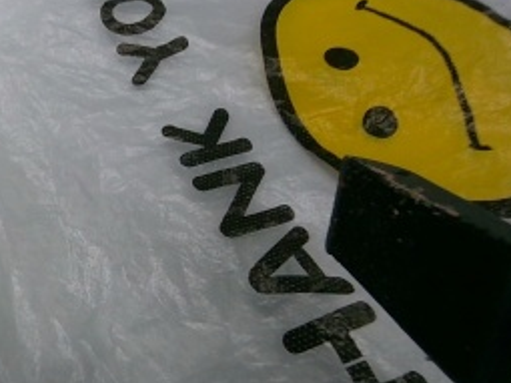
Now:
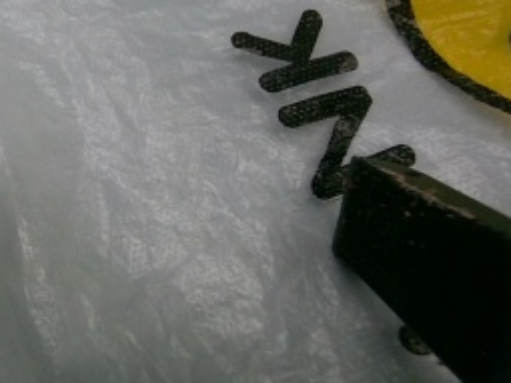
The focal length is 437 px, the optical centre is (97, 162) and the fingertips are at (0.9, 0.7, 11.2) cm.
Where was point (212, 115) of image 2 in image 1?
[145, 184]
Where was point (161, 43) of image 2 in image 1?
[111, 134]
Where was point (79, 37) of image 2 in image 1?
[53, 133]
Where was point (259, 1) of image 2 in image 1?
[183, 102]
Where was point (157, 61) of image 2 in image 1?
[108, 148]
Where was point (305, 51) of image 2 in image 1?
[214, 137]
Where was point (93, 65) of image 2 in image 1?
[63, 153]
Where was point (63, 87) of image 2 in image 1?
[42, 171]
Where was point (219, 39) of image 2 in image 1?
[153, 130]
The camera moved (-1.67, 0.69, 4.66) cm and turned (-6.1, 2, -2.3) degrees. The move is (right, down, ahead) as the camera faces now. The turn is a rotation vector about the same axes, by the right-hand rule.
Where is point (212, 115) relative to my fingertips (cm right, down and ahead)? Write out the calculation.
Same point in image 1: (145, 184)
Lens distortion: small
Without the rotation = (145, 184) rotated by (6.1, -2, 2.3) degrees = (130, 139)
Parallax in x = 130 - 212 = -82 px
Pixels from centre = 130 - 97 = 33 px
Depth = (focal length · move right - pixels from centre · move ahead) / parallax = (437 · (-1.67) - 33 · 4.66) / (-82) = (-729.79 - 153.78) / (-82) = -883.57 / (-82) = 10.8 cm
Right of the camera = (x - centre x) · depth / focal length = (212 - 97) · 10.8 / 437 = 2.8 cm
Down from the camera = (y - centre y) · depth / focal length = (115 - 162) · 10.8 / 437 = -1.2 cm
Offset = (right, down, depth) - fingertips = (2.8, -1.2, 10.8) - (0.9, 0.7, 11.2) = (1.9, -1.9, -0.4) cm
Between the fingers? no
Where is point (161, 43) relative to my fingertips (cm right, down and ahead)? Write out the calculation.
Same point in image 1: (111, 134)
Lens distortion: small
Without the rotation = (111, 134) rotated by (6.1, -2, 2.3) degrees = (98, 87)
Parallax in x = 98 - 161 = -63 px
Pixels from centre = 98 - 97 = 1 px
Depth = (focal length · move right - pixels from centre · move ahead) / parallax = (437 · (-1.67) - 1 · 4.66) / (-63) = (-729.79 - 4.66) / (-63) = -734.45 / (-63) = 11.7 cm
Right of the camera = (x - centre x) · depth / focal length = (161 - 97) · 11.7 / 437 = 1.7 cm
Down from the camera = (y - centre y) · depth / focal length = (43 - 162) · 11.7 / 437 = -3.2 cm
Offset = (right, down, depth) - fingertips = (1.7, -3.2, 11.7) - (0.9, 0.7, 11.2) = (0.8, -3.9, 0.5) cm
Between the fingers? no
